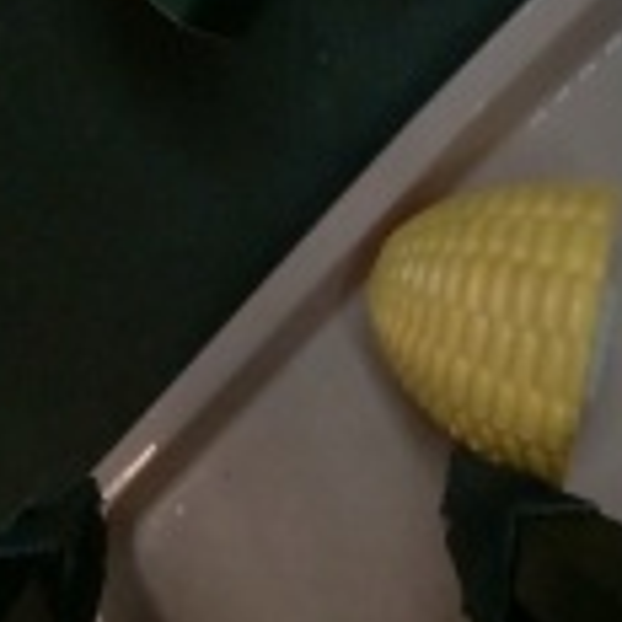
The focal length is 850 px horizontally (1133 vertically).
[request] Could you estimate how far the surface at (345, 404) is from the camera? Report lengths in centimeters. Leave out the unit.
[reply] 17.0
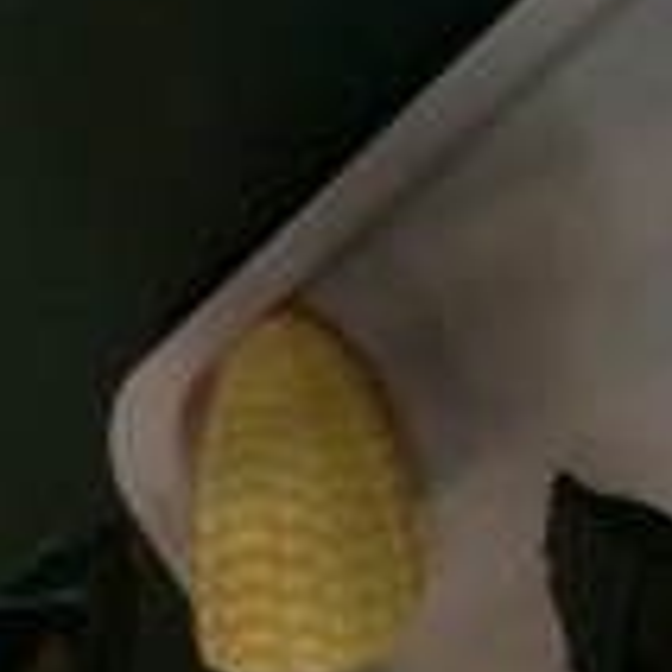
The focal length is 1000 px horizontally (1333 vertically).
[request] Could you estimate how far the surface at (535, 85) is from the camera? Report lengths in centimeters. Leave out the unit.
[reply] 15.2
